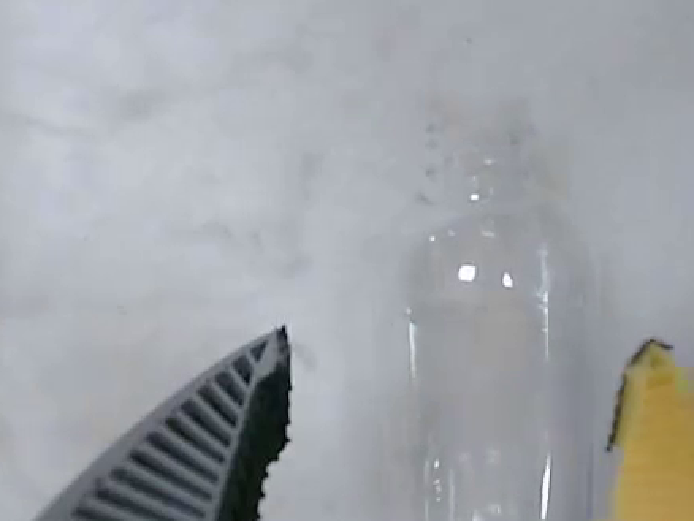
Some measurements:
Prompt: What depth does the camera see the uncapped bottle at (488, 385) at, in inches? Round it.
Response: 7 inches

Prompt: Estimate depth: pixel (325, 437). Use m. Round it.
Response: 0.17 meters

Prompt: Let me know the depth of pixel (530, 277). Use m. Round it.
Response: 0.15 meters

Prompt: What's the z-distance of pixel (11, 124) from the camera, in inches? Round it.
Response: 6 inches

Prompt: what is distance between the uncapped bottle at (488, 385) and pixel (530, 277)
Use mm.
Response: 28 millimeters

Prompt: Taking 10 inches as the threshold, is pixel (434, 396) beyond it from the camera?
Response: no

